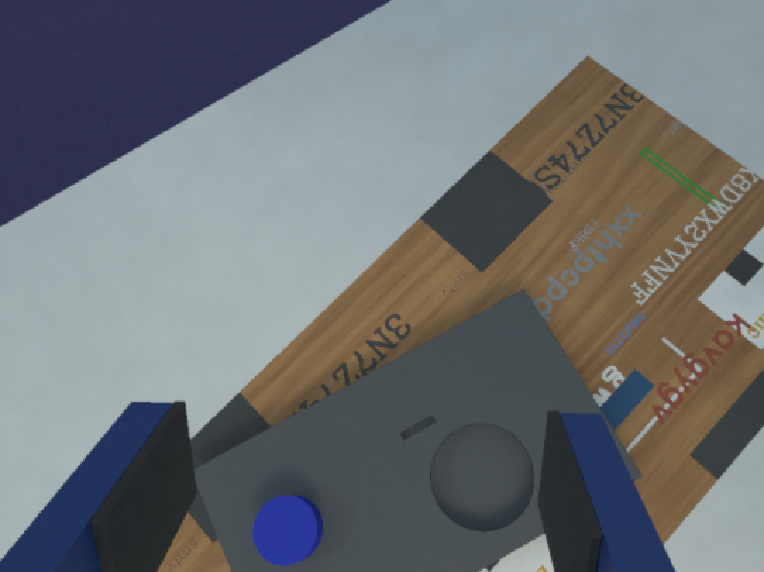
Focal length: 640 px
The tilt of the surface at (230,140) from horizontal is 0°.
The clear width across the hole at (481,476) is 52 millimeters.
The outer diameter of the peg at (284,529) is 31 millimeters.
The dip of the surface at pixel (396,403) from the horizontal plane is 0°.
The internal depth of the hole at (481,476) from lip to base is 9 millimeters.
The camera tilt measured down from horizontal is 71°.
